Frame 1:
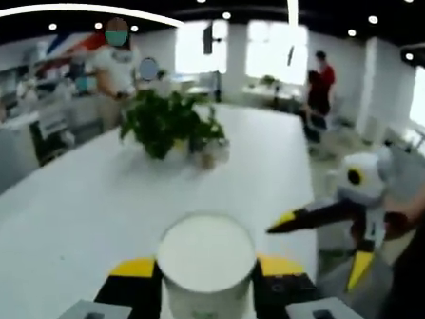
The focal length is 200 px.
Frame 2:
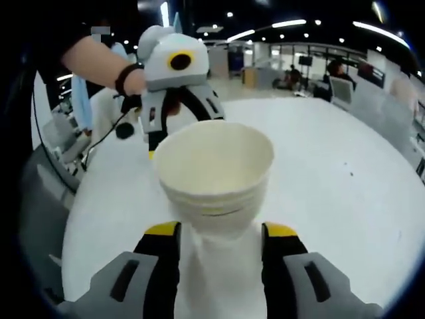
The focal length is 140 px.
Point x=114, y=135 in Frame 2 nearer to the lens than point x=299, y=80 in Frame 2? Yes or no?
Yes.
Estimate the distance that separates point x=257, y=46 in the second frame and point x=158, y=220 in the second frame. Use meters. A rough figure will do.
5.86 m.
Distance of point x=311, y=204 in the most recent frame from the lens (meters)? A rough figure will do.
0.17 m.
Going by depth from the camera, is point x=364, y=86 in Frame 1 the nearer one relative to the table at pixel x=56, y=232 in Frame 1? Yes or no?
No.
